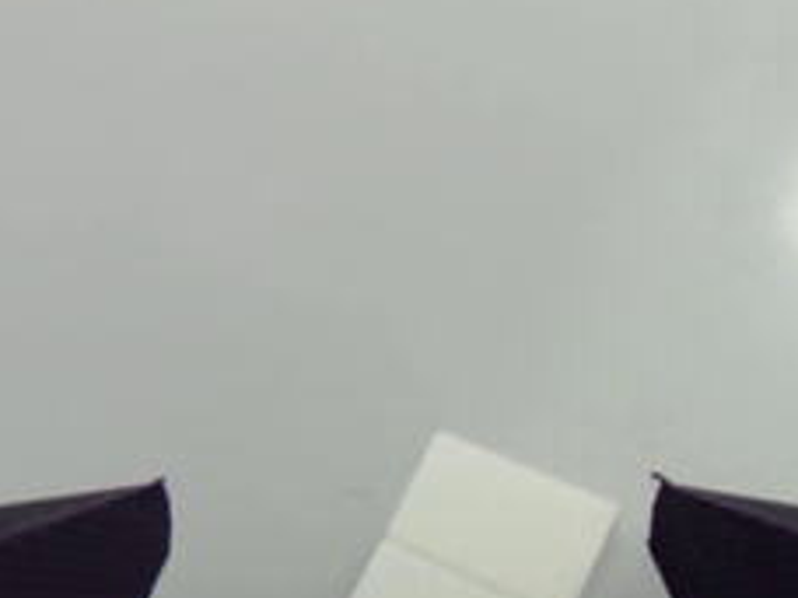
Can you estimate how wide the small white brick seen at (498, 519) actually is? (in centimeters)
1.8cm.
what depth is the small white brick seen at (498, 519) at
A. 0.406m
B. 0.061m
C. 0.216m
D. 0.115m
D
